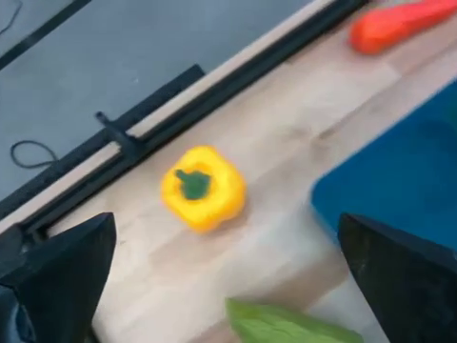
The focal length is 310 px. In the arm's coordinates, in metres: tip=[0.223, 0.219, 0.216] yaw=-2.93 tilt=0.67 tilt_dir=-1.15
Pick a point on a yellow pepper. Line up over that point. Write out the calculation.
Yellow pepper: pixel (203, 181)
Going straight down, the gripper lands at: (245, 256)
Gap right in the picture ≈ -0.032 m
Gap up in the picture ≈ 0.061 m
Picture right, in the arm's axes = (cos(yaw), sin(yaw)) = (cos(-2.93), sin(-2.93)) = (-0.978, -0.210)
Picture up, in the arm's axes = (-sin(yaw), cos(yaw)) = (0.210, -0.978)
Move = gap right × picture right + gap up × picture up = -0.032 × (-0.978, -0.210) + 0.061 × (0.210, -0.978) = (0.044, -0.053) m
Target = tip + move = (0.223, 0.219) + (0.044, -0.053) = (0.267, 0.166) m
Distance to move = √(0.044² + (-0.053)²) = 0.069 m
Lined up to begin with (within 0.02 m)? 0.069 ≥ 0.02, so no
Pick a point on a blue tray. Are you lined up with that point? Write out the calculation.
Blue tray: pixel (419, 181)
Going straight down, the gripper lands at: (245, 256)
Gap right in the picture ≈ 0.178 m
Gap up in the picture ≈ 0.069 m
Picture right, in the arm's axes = (cos(yaw), sin(yaw)) = (cos(-2.93), sin(-2.93)) = (-0.978, -0.210)
Picture up, in the arm's axes = (-sin(yaw), cos(yaw)) = (0.210, -0.978)
Move = gap right × picture right + gap up × picture up = 0.178 × (-0.978, -0.210) + 0.069 × (0.210, -0.978) = (-0.160, -0.105) m
Target = tip + move = (0.223, 0.219) + (-0.160, -0.105) = (0.063, 0.114) m
Distance to move = √((-0.160)² + (-0.105)²) = 0.191 m
Lined up (within 0.02 m)? 0.191 ≥ 0.02, so no
